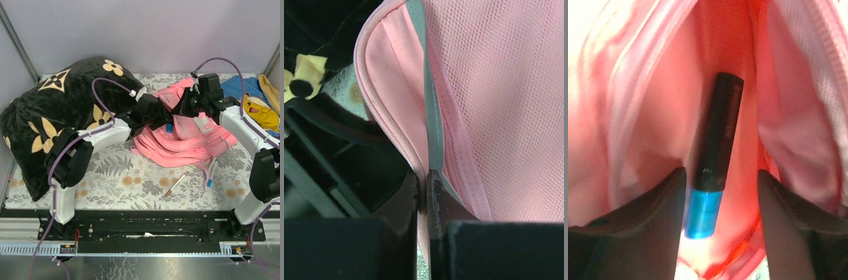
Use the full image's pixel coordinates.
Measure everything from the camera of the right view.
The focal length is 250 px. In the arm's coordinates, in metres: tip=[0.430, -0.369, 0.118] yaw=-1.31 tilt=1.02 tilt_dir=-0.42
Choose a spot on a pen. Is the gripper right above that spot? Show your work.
Pen: at (720, 128)
Where the gripper would land: (723, 174)
Error right in the picture ~ 0.000 m
Error up in the picture ~ 0.027 m
Picture right, in the arm's axes = (cos(yaw), sin(yaw)) = (cos(-1.31), sin(-1.31)) = (0.258, -0.966)
Picture up, in the arm's axes = (-sin(yaw), cos(yaw)) = (0.966, 0.258)
Move = error right * picture right + error up * picture up = 0.000 * (0.258, -0.966) + 0.027 * (0.966, 0.258) = (0.026, 0.007) m
Goal = tip + move = (0.430, -0.369) + (0.026, 0.007) = (0.456, -0.362) m
Length of the move = sqrt(0.026**2 + 0.007**2) = 0.027 m
Lined up (within 0.02 m)? 0.027 >= 0.02, so no
